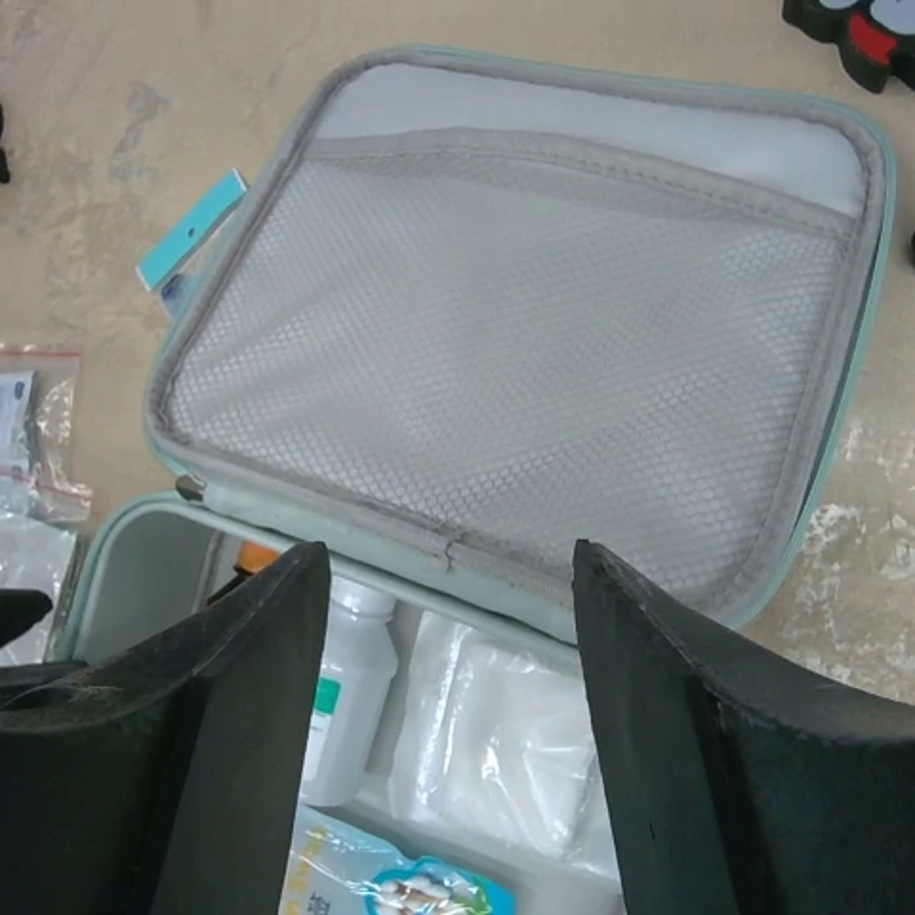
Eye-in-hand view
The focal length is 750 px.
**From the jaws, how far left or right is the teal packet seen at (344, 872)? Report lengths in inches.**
Left 1.9 inches.

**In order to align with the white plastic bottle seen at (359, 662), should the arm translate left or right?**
Left.

